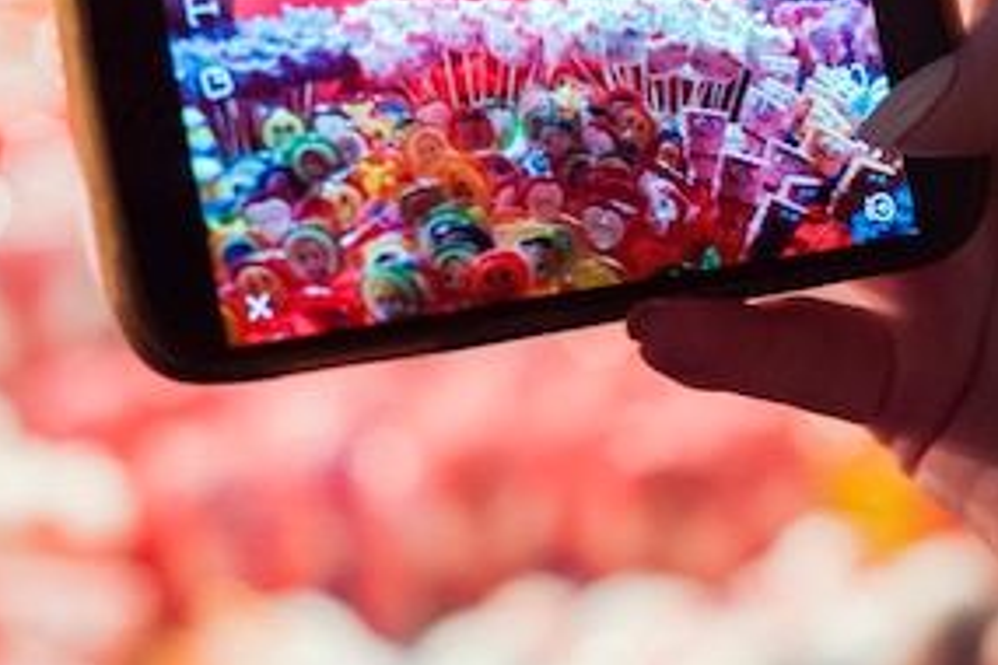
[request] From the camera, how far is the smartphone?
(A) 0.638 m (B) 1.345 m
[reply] (A)
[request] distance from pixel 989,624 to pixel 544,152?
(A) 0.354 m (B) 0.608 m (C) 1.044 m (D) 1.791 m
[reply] (A)
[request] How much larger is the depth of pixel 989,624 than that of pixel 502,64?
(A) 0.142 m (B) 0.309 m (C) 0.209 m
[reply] (B)
